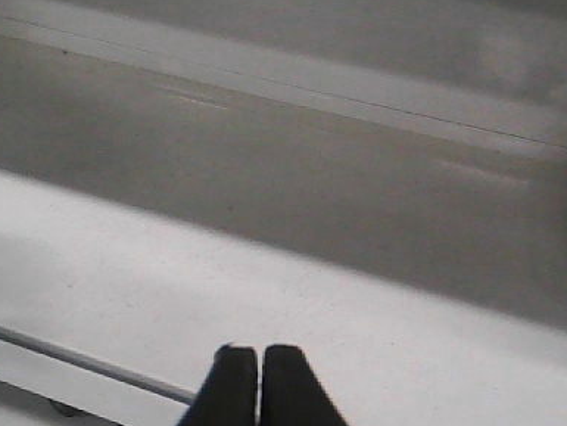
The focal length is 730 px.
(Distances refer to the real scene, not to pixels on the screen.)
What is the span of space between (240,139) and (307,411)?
555mm

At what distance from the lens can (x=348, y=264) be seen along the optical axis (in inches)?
20.41

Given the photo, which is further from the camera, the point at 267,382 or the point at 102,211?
the point at 102,211

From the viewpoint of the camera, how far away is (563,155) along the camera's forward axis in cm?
62.7

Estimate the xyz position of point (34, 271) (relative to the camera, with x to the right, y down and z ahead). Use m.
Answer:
(-0.169, 0.040, 0.491)

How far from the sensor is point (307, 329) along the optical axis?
1.527ft

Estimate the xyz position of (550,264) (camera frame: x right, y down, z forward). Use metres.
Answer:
(0.192, 0.037, 0.534)

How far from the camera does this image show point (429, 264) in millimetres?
524

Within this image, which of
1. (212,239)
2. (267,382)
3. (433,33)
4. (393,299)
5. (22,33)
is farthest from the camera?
(22,33)

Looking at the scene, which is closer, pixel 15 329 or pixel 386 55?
pixel 15 329

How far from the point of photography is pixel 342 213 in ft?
1.857

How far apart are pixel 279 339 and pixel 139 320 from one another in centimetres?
9.0

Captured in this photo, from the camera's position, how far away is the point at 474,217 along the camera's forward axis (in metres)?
0.572

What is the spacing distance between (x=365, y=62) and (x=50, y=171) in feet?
0.936

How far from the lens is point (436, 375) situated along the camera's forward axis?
1.454 ft

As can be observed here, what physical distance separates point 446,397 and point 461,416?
14mm

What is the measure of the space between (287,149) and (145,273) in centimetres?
19.3

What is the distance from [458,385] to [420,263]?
0.360ft

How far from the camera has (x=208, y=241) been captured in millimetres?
528

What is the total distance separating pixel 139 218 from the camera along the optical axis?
0.543m

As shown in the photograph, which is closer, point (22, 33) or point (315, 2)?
point (315, 2)

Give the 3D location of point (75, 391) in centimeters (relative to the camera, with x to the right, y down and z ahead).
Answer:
(-12.5, 10.7, 43.5)

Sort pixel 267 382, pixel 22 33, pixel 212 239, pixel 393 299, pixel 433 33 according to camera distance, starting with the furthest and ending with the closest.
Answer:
pixel 22 33 > pixel 433 33 > pixel 212 239 > pixel 393 299 > pixel 267 382
